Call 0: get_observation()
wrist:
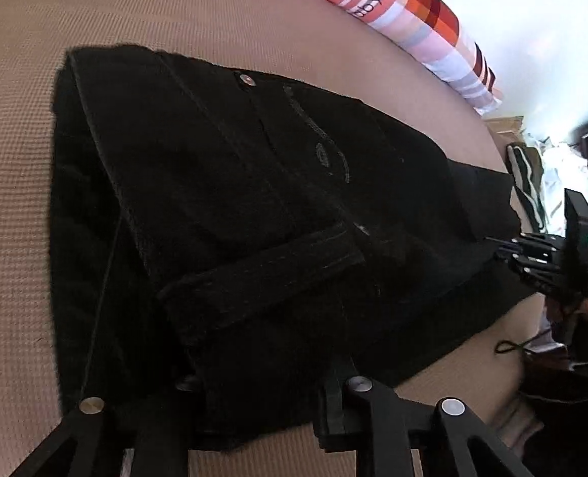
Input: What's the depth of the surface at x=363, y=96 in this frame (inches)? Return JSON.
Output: {"result_in": 12.7}
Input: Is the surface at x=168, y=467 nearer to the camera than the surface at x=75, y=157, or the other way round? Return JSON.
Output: {"result": "surface at x=168, y=467"}
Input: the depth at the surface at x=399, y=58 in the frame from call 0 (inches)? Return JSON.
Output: {"result_in": 19.5}
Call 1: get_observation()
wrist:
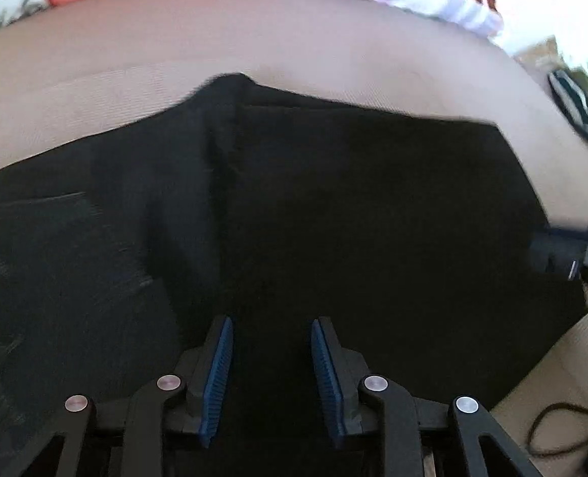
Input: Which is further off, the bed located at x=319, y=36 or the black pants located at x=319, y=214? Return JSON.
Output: {"result": "bed"}
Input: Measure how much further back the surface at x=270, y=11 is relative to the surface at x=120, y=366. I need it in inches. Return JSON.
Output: {"result_in": 7.7}
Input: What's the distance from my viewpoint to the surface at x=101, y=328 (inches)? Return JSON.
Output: {"result_in": 4.0}
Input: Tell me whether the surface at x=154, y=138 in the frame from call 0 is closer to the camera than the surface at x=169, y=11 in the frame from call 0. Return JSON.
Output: {"result": true}
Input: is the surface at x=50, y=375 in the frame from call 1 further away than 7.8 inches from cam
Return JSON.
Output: {"result": false}
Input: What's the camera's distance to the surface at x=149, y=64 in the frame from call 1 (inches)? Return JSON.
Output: {"result_in": 8.2}
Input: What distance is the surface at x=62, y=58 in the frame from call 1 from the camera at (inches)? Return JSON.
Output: {"result_in": 7.9}
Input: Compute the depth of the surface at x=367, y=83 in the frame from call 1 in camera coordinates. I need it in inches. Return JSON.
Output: {"result_in": 9.8}
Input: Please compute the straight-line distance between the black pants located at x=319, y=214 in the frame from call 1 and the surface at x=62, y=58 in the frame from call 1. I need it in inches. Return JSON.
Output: {"result_in": 11.3}
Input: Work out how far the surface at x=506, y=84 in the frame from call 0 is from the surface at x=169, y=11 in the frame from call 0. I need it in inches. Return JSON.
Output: {"result_in": 40.8}
